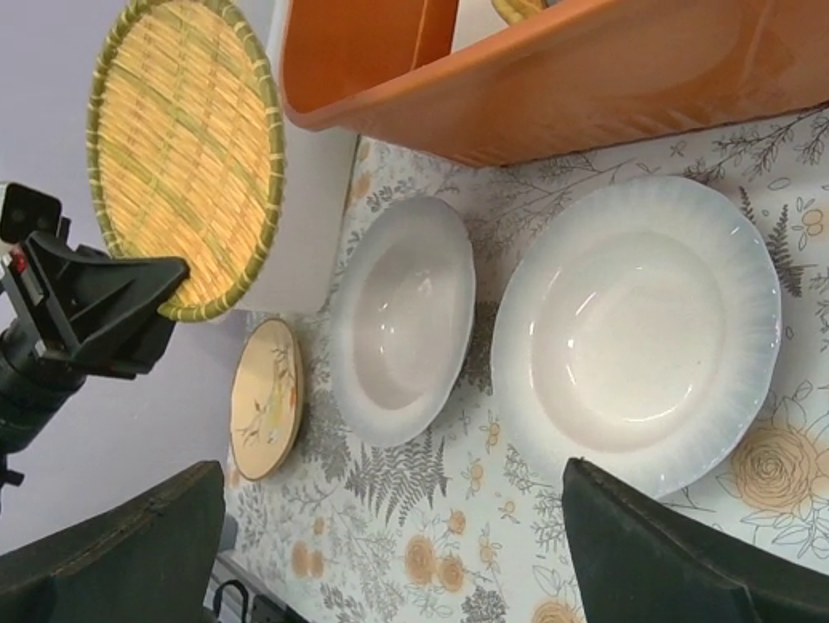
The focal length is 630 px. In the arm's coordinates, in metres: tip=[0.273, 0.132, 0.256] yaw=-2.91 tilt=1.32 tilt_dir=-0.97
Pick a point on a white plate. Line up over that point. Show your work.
White plate: pixel (634, 351)
Spot straight below the gripper: (826, 511)
Error right in the picture: about -0.082 m
Error up in the picture: about 0.095 m
Picture right, in the arm's axes = (cos(yaw), sin(yaw)) = (cos(-2.91), sin(-2.91)) = (-0.973, -0.230)
Picture up, in the arm's axes = (-sin(yaw), cos(yaw)) = (0.230, -0.973)
Move = error right * picture right + error up * picture up = -0.082 * (-0.973, -0.230) + 0.095 * (0.230, -0.973) = (0.102, -0.074) m
Goal = tip + move = (0.273, 0.132) + (0.102, -0.074) = (0.375, 0.058) m
Distance to move = sqrt(0.102^2 + (-0.074)^2) = 0.126 m
Lined up to begin with (within 0.02 m)? 0.126 >= 0.02, so no
